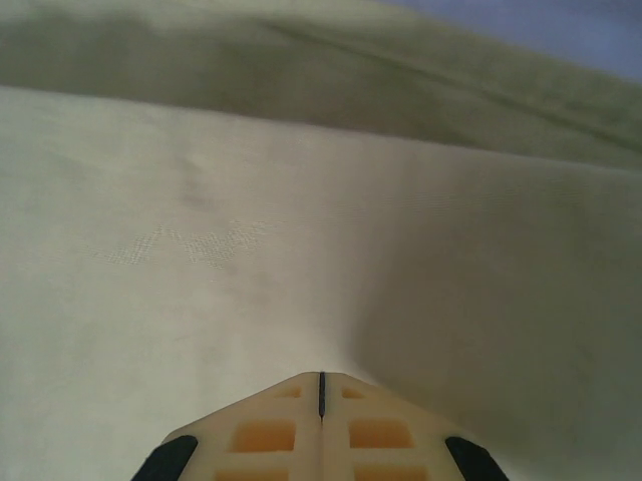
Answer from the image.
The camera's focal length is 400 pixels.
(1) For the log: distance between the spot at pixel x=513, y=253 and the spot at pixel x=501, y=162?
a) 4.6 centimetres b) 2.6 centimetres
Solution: b
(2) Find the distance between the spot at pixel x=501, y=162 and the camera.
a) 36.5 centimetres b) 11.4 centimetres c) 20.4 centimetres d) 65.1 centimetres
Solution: b
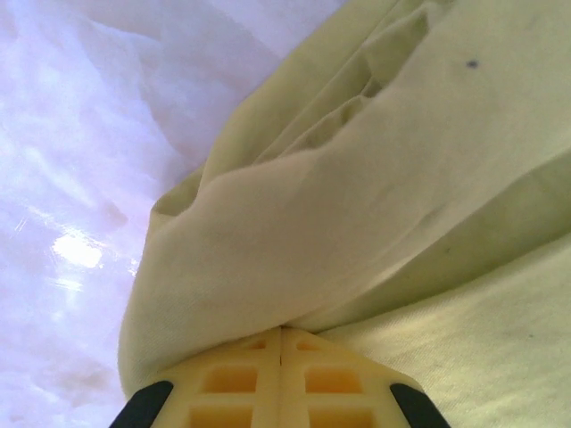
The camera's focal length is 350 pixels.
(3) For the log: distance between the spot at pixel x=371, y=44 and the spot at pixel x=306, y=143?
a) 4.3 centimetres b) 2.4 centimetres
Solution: a
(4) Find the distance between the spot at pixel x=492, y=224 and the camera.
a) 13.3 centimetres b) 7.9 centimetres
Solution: a
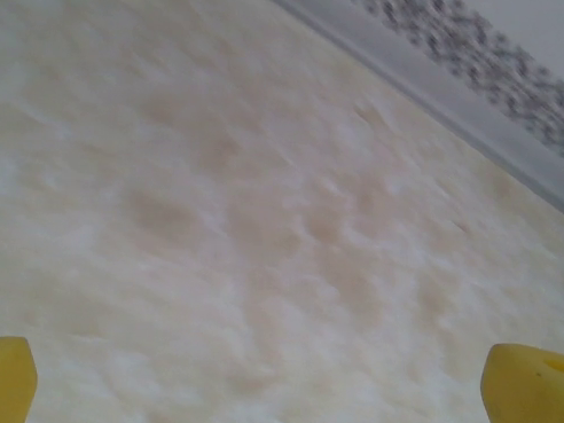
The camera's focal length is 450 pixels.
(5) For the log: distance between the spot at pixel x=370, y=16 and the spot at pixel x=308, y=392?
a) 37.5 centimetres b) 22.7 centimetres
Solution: a
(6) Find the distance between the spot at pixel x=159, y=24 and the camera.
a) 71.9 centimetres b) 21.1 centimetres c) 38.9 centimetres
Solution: c
